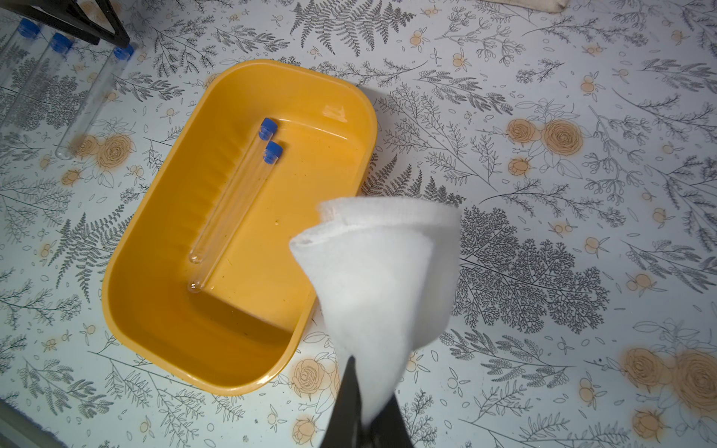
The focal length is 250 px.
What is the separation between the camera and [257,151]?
11.01 inches

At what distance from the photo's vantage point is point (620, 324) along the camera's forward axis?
21.5cm

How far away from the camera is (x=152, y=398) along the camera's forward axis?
9.08 inches

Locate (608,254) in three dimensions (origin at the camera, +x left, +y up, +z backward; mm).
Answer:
(-226, -24, -230)

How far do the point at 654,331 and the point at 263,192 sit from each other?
0.377 metres

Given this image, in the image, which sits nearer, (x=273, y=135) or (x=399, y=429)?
(x=399, y=429)

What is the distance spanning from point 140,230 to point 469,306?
0.287 meters

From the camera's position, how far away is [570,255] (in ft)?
0.761

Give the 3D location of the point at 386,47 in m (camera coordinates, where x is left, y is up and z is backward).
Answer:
(-0.030, 0.202, -0.304)

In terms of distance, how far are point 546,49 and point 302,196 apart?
31.7 centimetres

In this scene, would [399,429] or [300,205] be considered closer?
[399,429]

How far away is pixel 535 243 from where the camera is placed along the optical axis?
237mm

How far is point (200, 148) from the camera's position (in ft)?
0.764

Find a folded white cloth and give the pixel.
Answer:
(379, 279)

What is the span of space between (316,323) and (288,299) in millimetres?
35

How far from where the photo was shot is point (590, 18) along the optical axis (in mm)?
291

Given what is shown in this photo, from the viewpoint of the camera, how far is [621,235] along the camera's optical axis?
232 mm

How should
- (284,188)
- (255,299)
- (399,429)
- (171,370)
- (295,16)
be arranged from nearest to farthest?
(399,429)
(171,370)
(255,299)
(284,188)
(295,16)
